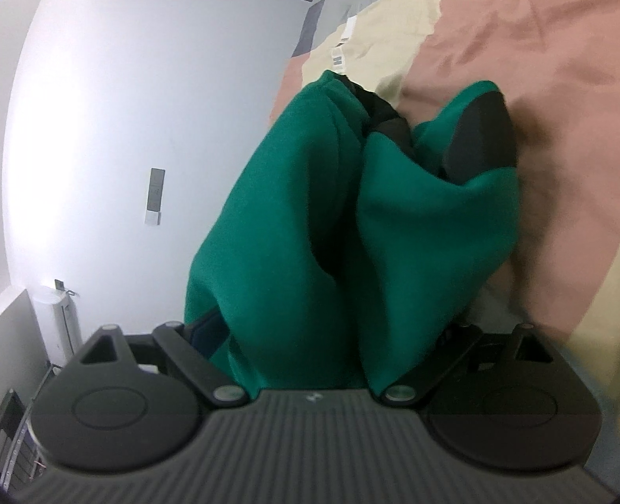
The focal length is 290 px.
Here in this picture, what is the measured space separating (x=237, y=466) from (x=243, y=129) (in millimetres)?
1770

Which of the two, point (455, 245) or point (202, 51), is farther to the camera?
point (202, 51)

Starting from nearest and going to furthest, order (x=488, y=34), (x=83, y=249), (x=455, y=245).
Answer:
(x=455, y=245) → (x=488, y=34) → (x=83, y=249)

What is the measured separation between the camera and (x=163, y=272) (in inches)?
70.84

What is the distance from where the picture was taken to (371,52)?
26.5 centimetres

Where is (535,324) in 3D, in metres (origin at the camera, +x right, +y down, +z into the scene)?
(0.094, 0.032, 0.093)

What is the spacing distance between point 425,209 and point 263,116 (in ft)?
5.667

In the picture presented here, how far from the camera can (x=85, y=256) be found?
5.329ft

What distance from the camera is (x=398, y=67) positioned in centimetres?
20.6

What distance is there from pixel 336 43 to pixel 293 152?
421 mm

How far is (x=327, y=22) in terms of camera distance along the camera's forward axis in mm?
447

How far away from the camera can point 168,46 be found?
1.282 metres

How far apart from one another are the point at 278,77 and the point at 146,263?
1450 mm

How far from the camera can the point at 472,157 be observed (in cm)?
7.8

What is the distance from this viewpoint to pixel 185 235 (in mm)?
1753

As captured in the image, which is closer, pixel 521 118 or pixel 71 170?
pixel 521 118

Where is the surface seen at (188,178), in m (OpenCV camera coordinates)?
(-0.736, -0.439, 1.629)

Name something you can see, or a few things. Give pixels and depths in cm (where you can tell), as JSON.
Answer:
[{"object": "white wall", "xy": [133, 113], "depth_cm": 139.6}, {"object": "small switch panel", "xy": [155, 196], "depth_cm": 162.1}, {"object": "garment", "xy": [351, 232]}]
